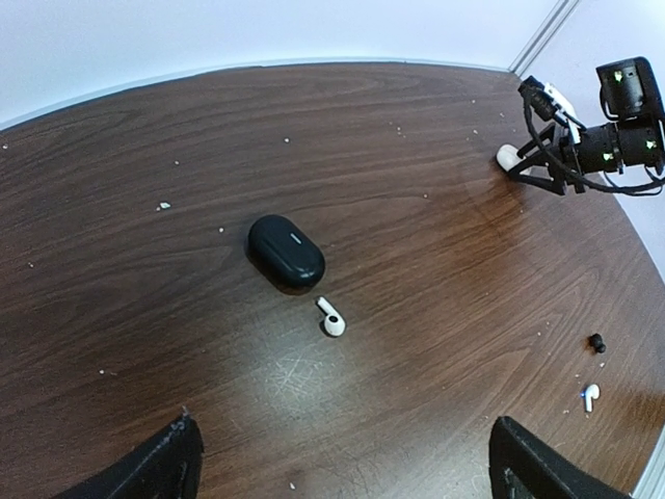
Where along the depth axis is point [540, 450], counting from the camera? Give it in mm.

68

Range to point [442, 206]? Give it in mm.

360

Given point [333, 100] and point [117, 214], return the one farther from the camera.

point [333, 100]

